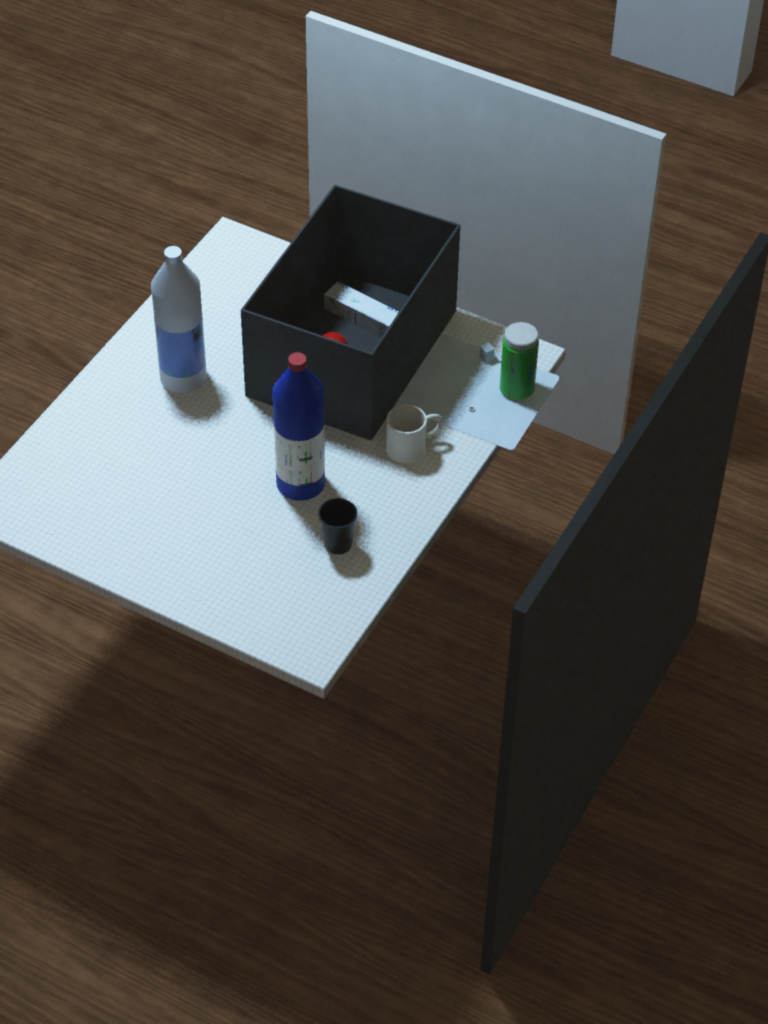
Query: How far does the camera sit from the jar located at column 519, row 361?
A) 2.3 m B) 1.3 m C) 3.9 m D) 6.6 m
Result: C) 3.9 m
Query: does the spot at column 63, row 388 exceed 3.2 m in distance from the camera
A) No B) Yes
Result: B) Yes
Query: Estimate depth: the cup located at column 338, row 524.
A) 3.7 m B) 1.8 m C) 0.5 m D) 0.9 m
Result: A) 3.7 m
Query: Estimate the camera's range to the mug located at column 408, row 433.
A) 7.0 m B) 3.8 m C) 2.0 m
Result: B) 3.8 m
